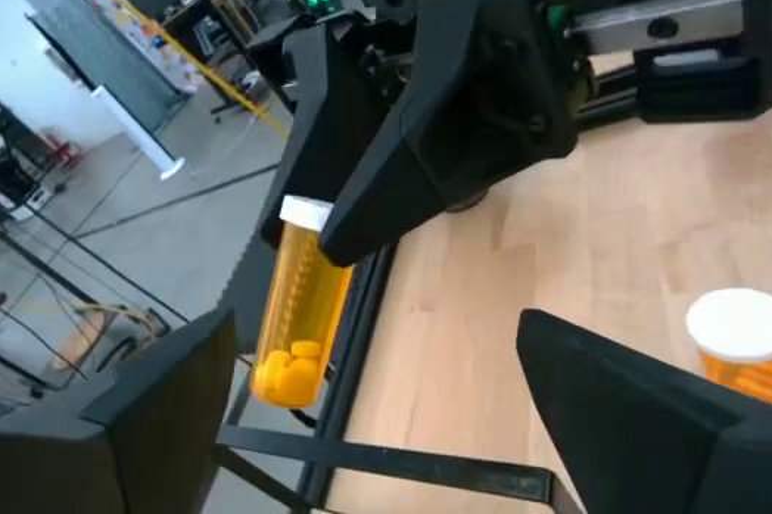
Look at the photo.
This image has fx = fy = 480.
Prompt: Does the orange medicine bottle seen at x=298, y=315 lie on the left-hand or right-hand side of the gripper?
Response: left

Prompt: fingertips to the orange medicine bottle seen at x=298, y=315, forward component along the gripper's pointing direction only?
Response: ~2.6 cm

